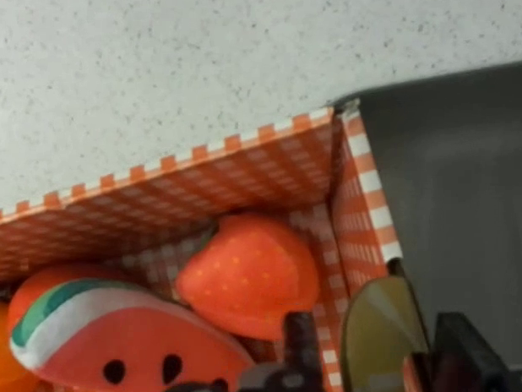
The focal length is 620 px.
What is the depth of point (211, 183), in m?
0.203
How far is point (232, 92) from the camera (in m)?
0.281
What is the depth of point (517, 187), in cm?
25.4
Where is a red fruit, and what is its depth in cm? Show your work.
Position in the image: (249, 278)
Opposite edges: (218, 326), (291, 231)
Size in pixels = √((291 − 218)² + (326 − 231)²) = 120 px
True size ≈ 4.6 cm
Depth = focal length × true size ÷ size in pixels = 620 × 4.6 ÷ 120 = 23.8 cm
